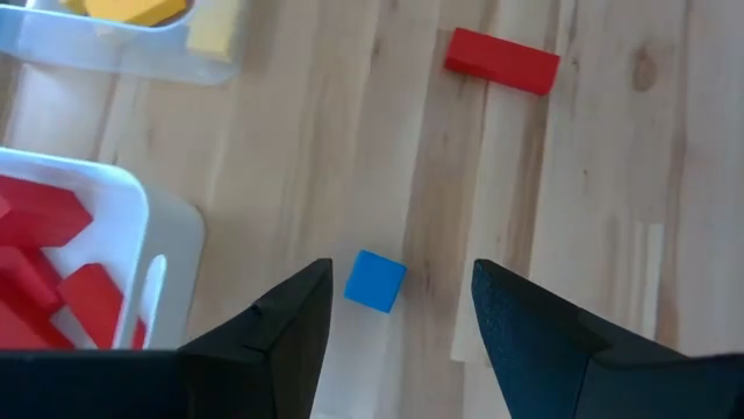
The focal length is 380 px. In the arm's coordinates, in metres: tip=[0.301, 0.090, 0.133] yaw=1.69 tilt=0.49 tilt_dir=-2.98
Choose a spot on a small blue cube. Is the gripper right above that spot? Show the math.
Small blue cube: pixel (373, 285)
Going straight down, the gripper lands at: (397, 272)
Gap right in the picture ≈ -0.014 m
Gap up in the picture ≈ -0.008 m
Picture right, in the arm's axes = (cos(yaw), sin(yaw)) = (cos(1.69), sin(1.69)) = (-0.119, 0.993)
Picture up, in the arm's axes = (-sin(yaw), cos(yaw)) = (-0.993, -0.119)
Move = gap right × picture right + gap up × picture up = -0.014 × (-0.119, 0.993) + (-0.008) × (-0.993, -0.119) = (0.010, -0.013) m
Target = tip + move = (0.301, 0.090) + (0.010, -0.013) = (0.311, 0.077) m
Length of the move = √(0.010² + (-0.013)²) = 0.016 m
Lined up (within 0.02 m)? 0.016 < 0.02, so yes
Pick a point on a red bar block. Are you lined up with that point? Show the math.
Red bar block: pixel (91, 295)
Going straight down, the gripper lands at: (397, 272)
Gap right in the picture ≈ -0.196 m
Gap up in the picture ≈ -0.014 m
Picture right, in the arm's axes = (cos(yaw), sin(yaw)) = (cos(1.69), sin(1.69)) = (-0.119, 0.993)
Picture up, in the arm's axes = (-sin(yaw), cos(yaw)) = (-0.993, -0.119)
Move = gap right × picture right + gap up × picture up = -0.196 × (-0.119, 0.993) + (-0.014) × (-0.993, -0.119) = (0.037, -0.193) m
Target = tip + move = (0.301, 0.090) + (0.037, -0.193) = (0.338, -0.103) m
Length of the move = √(0.037² + (-0.193)²) = 0.197 m
Lined up (within 0.02 m)? 0.197 ≥ 0.02, so no
